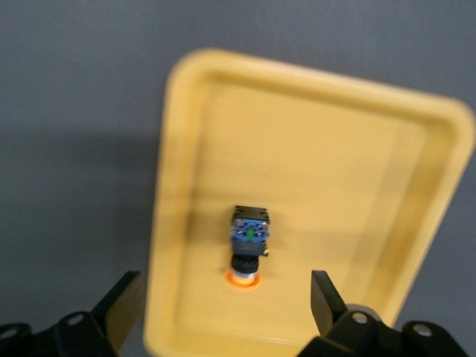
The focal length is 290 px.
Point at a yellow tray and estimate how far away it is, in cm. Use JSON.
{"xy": [335, 156], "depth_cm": 27.3}
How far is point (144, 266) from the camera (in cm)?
31.4
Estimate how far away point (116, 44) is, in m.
0.24
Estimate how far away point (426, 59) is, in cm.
24.7
